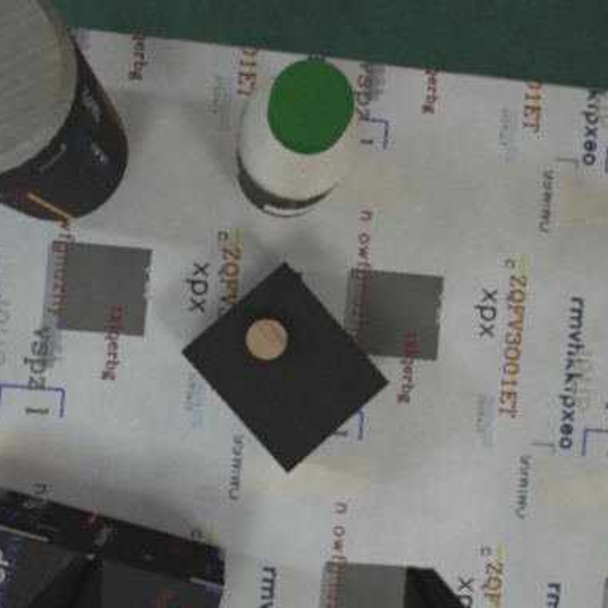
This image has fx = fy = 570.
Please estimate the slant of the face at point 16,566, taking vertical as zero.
Around 90 deg.
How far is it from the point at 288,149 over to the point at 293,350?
Around 0.104 metres.
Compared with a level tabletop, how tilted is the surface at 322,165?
Around 61 deg.
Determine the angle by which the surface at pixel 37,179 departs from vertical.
Around 0 deg.
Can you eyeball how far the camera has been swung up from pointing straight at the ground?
Around 8 deg.
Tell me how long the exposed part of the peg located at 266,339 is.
Around 0.008 metres.
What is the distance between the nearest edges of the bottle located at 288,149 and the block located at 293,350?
Around 0.024 metres.
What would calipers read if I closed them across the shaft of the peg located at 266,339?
Around 0.019 metres.
